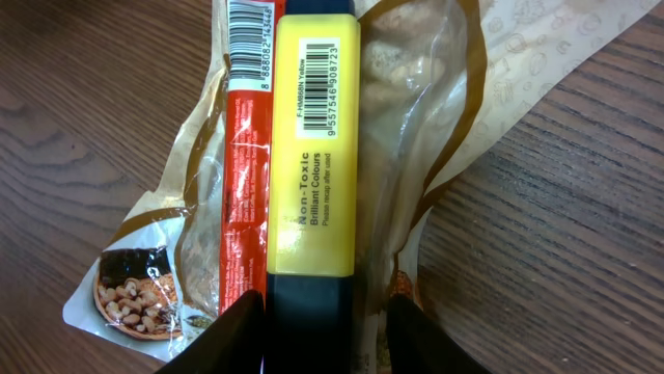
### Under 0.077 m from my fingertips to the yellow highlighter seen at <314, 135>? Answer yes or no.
Yes

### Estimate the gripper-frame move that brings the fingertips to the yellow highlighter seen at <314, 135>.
0.004 m left / 0.046 m up / 0.017 m forward

